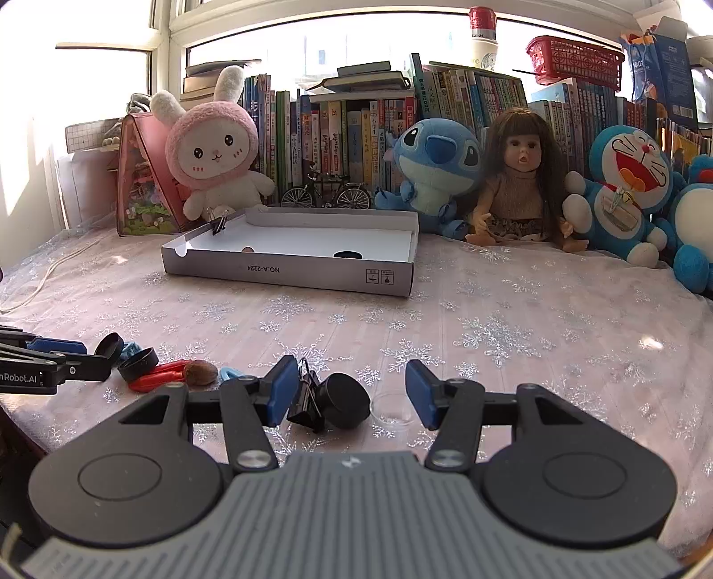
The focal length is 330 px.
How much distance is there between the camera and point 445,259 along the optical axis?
41.1 centimetres

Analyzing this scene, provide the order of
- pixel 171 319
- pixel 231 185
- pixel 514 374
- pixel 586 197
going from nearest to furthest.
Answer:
pixel 514 374 → pixel 171 319 → pixel 586 197 → pixel 231 185

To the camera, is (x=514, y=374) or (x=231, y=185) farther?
(x=231, y=185)

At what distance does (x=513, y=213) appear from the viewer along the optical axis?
0.479m

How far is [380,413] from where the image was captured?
7.50 inches

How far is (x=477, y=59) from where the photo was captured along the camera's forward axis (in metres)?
0.574

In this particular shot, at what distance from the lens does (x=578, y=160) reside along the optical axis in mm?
509

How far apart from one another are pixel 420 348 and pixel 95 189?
0.836 m

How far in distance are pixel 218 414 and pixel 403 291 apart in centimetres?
25.2

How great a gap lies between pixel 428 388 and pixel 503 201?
1.539 feet

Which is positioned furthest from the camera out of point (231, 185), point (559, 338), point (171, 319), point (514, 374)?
point (231, 185)

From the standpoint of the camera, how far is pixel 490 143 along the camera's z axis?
453 millimetres

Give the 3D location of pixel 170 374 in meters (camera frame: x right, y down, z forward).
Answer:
(-0.124, 0.063, 0.198)

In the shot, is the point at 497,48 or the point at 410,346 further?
the point at 497,48

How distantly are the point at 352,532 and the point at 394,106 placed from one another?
25.70 inches

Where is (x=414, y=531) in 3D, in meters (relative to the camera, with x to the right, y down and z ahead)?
(0.009, 0.037, 0.039)

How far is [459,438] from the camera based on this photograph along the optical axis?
6.4 centimetres

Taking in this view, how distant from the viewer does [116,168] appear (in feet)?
2.164

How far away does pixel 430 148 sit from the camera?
1.503 ft

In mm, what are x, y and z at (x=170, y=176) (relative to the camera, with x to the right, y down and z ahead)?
(-343, -203, 540)

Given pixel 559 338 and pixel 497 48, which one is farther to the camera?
pixel 497 48

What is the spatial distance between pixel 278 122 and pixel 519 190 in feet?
1.553

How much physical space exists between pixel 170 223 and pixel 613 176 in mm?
789
